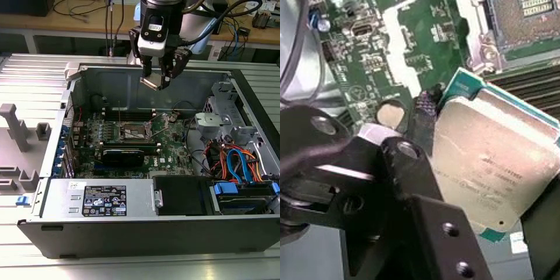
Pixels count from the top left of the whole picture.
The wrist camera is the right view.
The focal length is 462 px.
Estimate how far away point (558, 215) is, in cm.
14.3
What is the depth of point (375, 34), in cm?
29.9
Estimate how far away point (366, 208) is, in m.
0.12
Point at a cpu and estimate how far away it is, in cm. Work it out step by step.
Pixel: (496, 160)
Edges: (440, 107), (542, 192)
Span in the image = √((542 − 440)² + (192 − 107)²) = 133 px
Actual span ≈ 4.3 cm
Distance = focal length × actual span / span in the image = 462 × 4.3 / 133 = 14.9 cm
